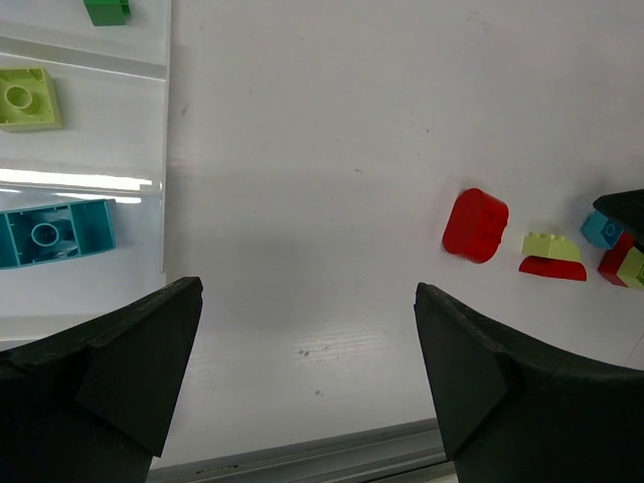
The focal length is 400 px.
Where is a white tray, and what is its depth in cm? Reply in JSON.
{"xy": [108, 70], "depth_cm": 25.6}
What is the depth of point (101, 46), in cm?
25.2
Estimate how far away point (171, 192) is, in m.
0.282
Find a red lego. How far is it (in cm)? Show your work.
Pixel: (477, 223)
Edges: (465, 257), (487, 194)
Apparent size = sqrt((487 - 465)^2 + (257 - 194)^2) = 67 px
Physical size ≈ 5.9 cm
Distance = focal length * physical size / apparent size = 400 * 5.9 / 67 = 35.2 cm
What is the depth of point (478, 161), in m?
0.377
